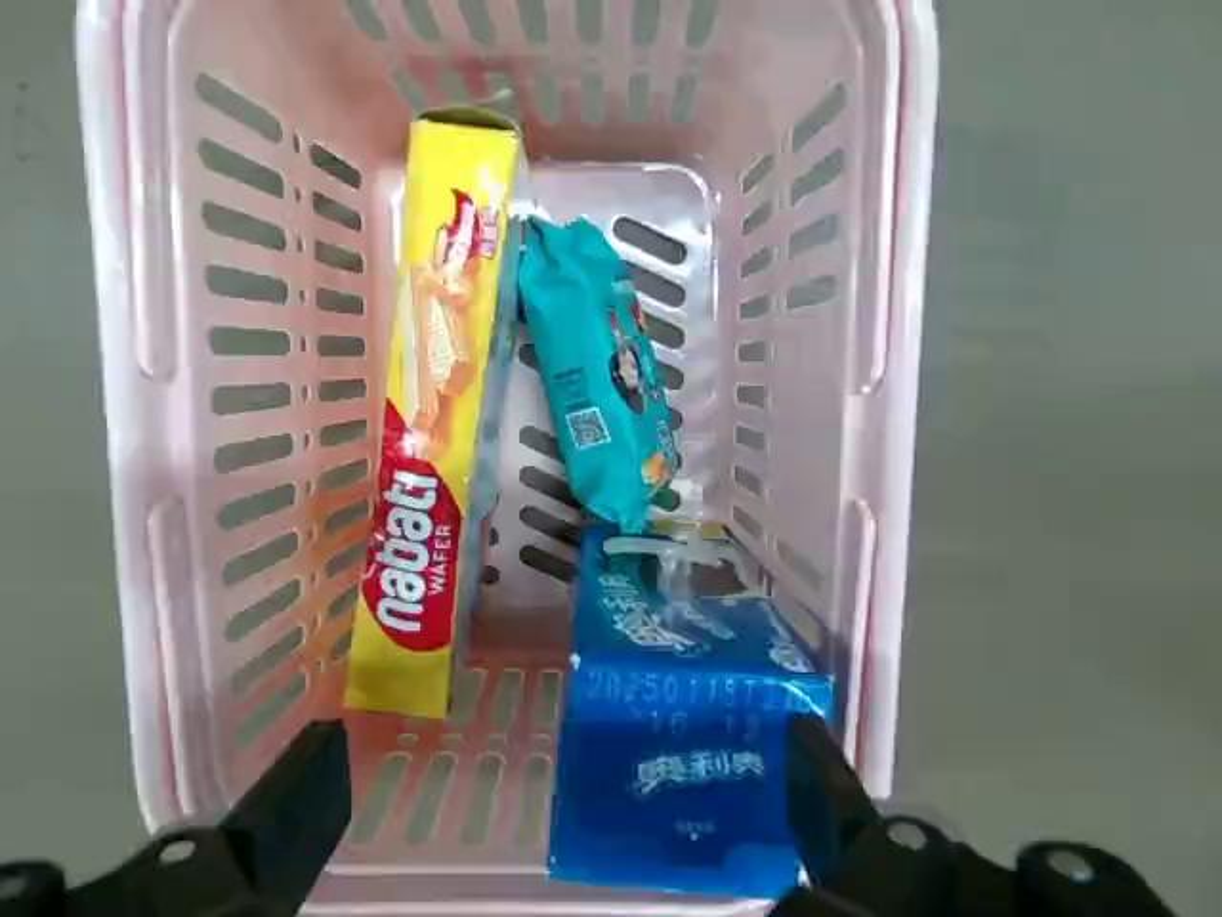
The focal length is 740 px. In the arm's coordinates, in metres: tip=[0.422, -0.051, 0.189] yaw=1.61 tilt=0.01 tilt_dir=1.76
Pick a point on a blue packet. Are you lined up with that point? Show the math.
Blue packet: at (688, 734)
Where the gripper would land: (574, 704)
Offset right in the picture ≈ 0.025 m
Offset up in the picture ≈ -0.007 m
Picture right, in the arm's axes = (cos(yaw), sin(yaw)) = (cos(1.61), sin(1.61)) = (-0.039, 0.999)
Picture up, in the arm's axes = (-sin(yaw), cos(yaw)) = (-0.999, -0.039)
Move = offset right × picture right + offset up × picture up = 0.025 × (-0.039, 0.999) + (-0.007) × (-0.999, -0.039) = (0.006, 0.025) m
Target = tip + move = (0.422, -0.051) + (0.006, 0.025) = (0.428, -0.026) m
Length of the move = √(0.006² + 0.025²) = 0.026 m
Lined up (within 0.02 m)? 0.026 ≥ 0.02, so no
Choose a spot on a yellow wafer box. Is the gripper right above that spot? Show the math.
Yellow wafer box: at (430, 497)
Where the gripper would land: (574, 704)
Offset right in the picture ≈ -0.049 m
Offset up in the picture ≈ 0.034 m
Picture right, in the arm's axes = (cos(yaw), sin(yaw)) = (cos(1.61), sin(1.61)) = (-0.039, 0.999)
Picture up, in the arm's axes = (-sin(yaw), cos(yaw)) = (-0.999, -0.039)
Move = offset right × picture right + offset up × picture up = -0.049 × (-0.039, 0.999) + 0.034 × (-0.999, -0.039) = (-0.032, -0.050) m
Target = tip + move = (0.422, -0.051) + (-0.032, -0.050) = (0.390, -0.101) m
Length of the move = √((-0.032)² + (-0.050)²) = 0.059 m
Lined up (within 0.02 m)? 0.059 ≥ 0.02, so no
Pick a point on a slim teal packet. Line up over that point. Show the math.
Slim teal packet: at (596, 373)
Where the gripper would land: (574, 704)
Offset right in the picture ≈ 0.004 m
Offset up in the picture ≈ 0.073 m
Picture right, in the arm's axes = (cos(yaw), sin(yaw)) = (cos(1.61), sin(1.61)) = (-0.039, 0.999)
Picture up, in the arm's axes = (-sin(yaw), cos(yaw)) = (-0.999, -0.039)
Move = offset right × picture right + offset up × picture up = 0.004 × (-0.039, 0.999) + 0.073 × (-0.999, -0.039) = (-0.073, 0.001) m
Target = tip + move = (0.422, -0.051) + (-0.073, 0.001) = (0.349, -0.050) m
Length of the move = √((-0.073)² + 0.001²) = 0.073 m
Lined up to begin with (within 0.02 m)? 0.073 ≥ 0.02, so no
